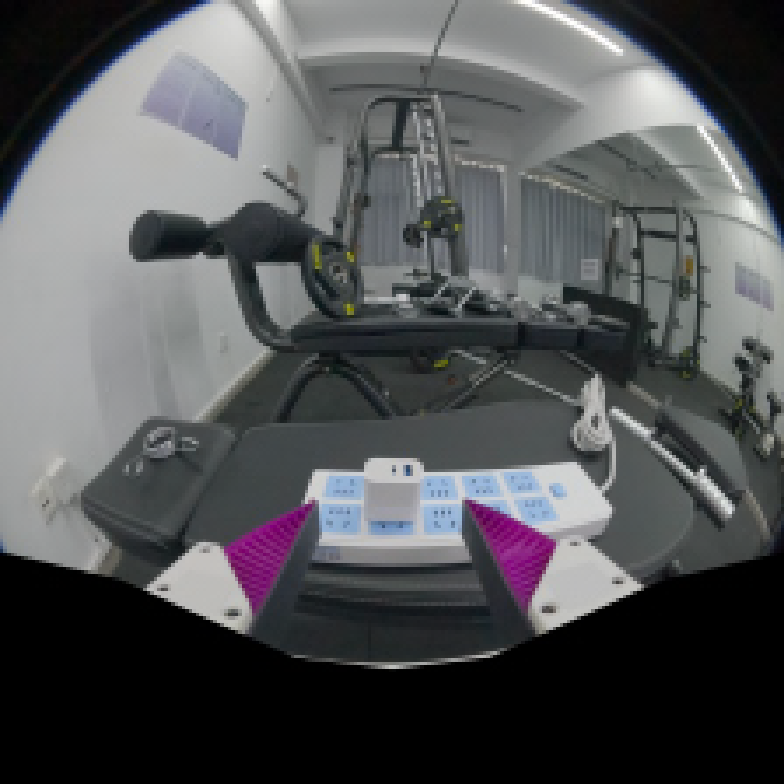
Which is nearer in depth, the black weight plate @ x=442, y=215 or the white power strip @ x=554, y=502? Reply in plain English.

The white power strip, it seems.

